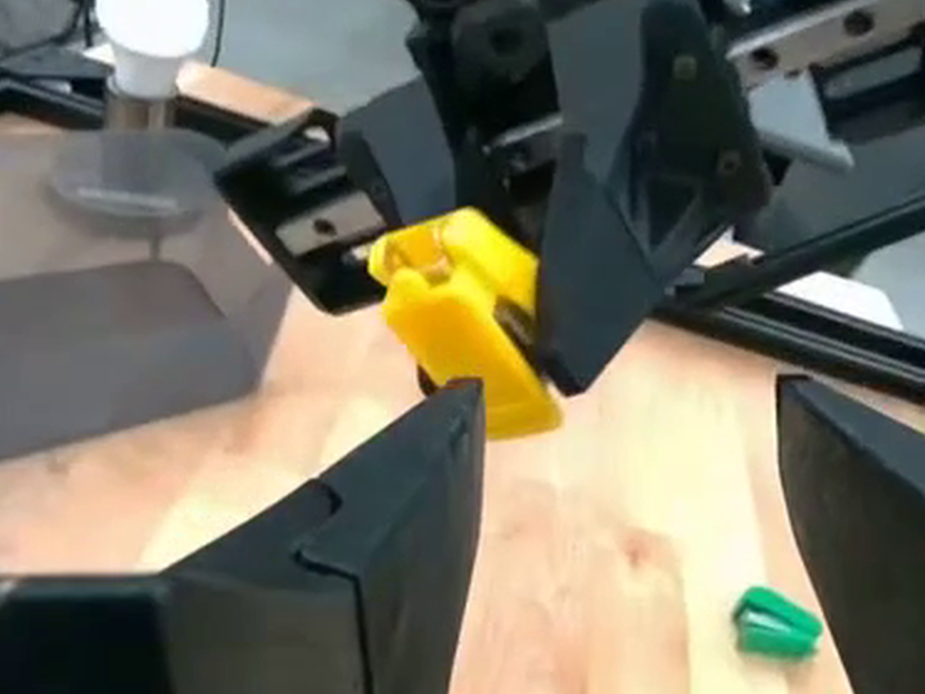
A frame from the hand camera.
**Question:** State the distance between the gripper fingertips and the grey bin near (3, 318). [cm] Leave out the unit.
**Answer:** 38.8

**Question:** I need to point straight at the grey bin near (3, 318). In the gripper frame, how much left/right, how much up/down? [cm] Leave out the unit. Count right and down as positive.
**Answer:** -27.6, 10.1

